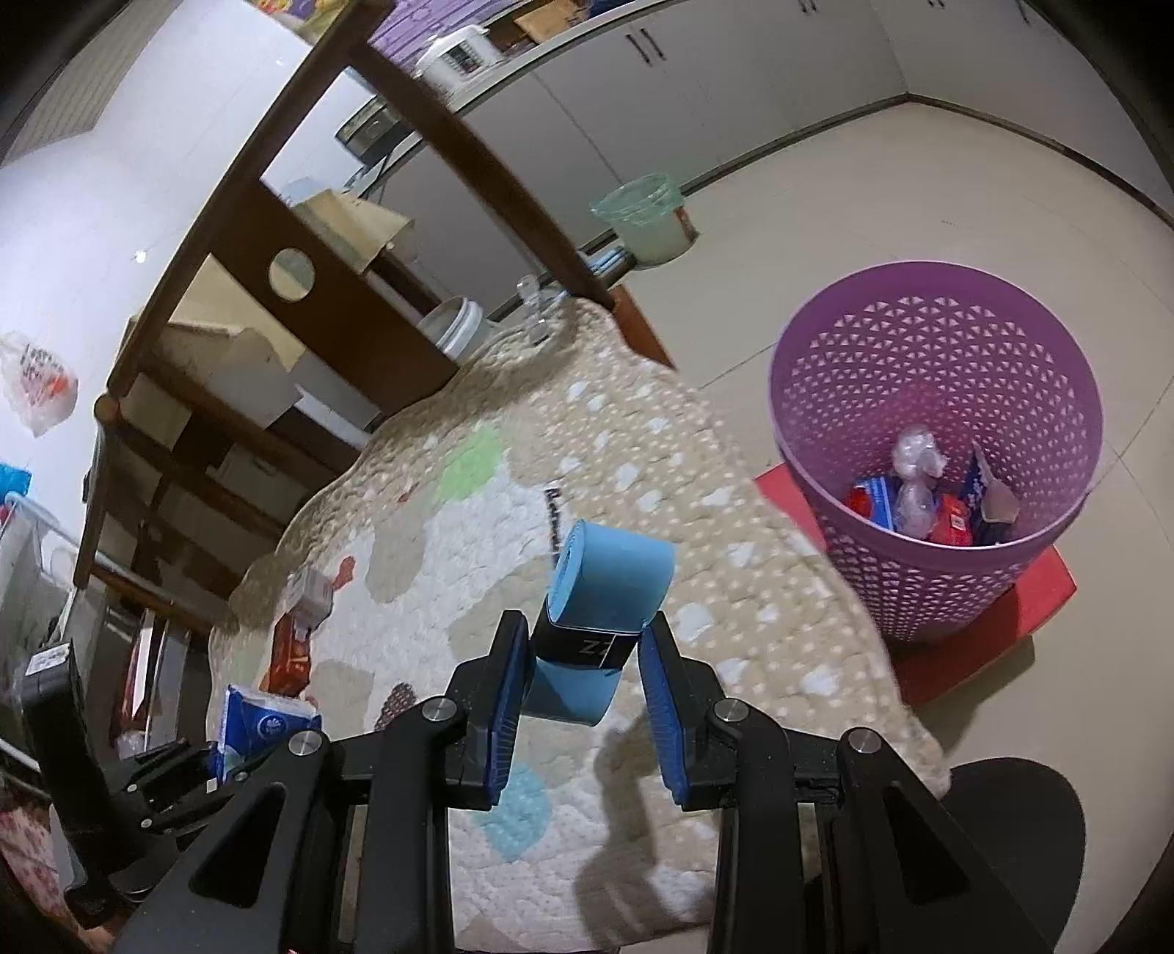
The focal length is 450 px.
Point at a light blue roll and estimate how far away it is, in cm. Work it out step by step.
Position in the image: (613, 577)
Edge pixels: (599, 630), (624, 531)
Span in pixels = √((624 − 599)² + (630 − 531)²) = 102 px
Actual span ≈ 2.6 cm
Depth = focal length × actual span ÷ span in pixels = 450 × 2.6 ÷ 102 = 11.5 cm
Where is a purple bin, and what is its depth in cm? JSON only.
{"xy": [943, 346], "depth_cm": 23.9}
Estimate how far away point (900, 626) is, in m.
0.260
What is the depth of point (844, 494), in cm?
35.8
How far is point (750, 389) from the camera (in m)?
0.795
